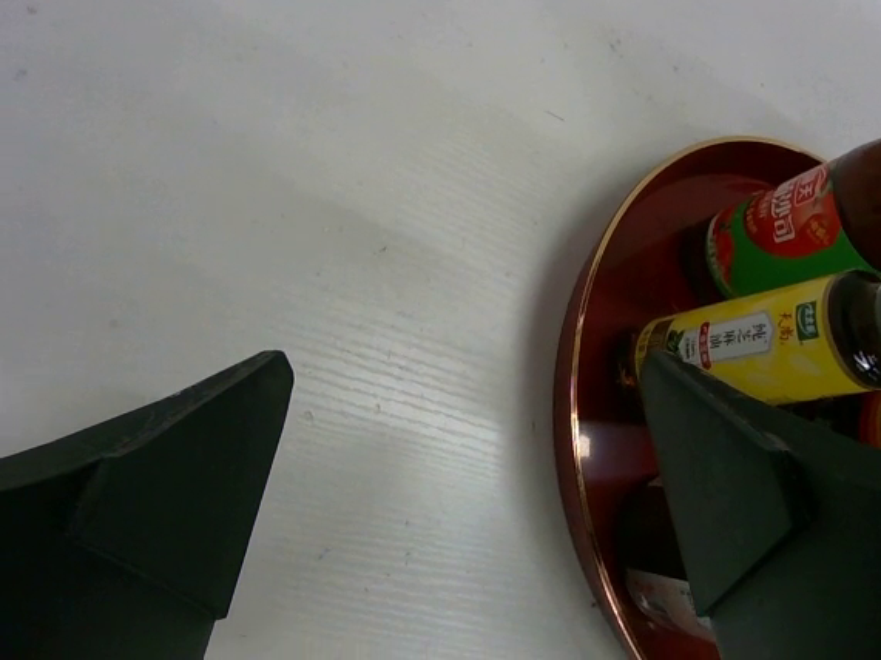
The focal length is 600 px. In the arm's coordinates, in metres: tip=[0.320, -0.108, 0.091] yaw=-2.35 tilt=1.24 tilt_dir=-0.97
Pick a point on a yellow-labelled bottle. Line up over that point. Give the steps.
Yellow-labelled bottle: pixel (755, 344)
Going straight down, the gripper lands at: (366, 405)
Error right in the picture ≈ 0.108 m
Error up in the picture ≈ 0.016 m
Picture right, in the arm's axes = (cos(yaw), sin(yaw)) = (cos(-2.35), sin(-2.35)) = (-0.703, -0.711)
Picture up, in the arm's axes = (-sin(yaw), cos(yaw)) = (0.711, -0.703)
Move = error right × picture right + error up × picture up = 0.108 × (-0.703, -0.711) + 0.016 × (0.711, -0.703) = (-0.065, -0.088) m
New position = tip + move = (0.320, -0.108) + (-0.065, -0.088) = (0.255, -0.196) m
Distance to move = √((-0.065)² + (-0.088)²) = 0.109 m
Already lined up (within 0.02 m)? 0.109 ≥ 0.02, so no
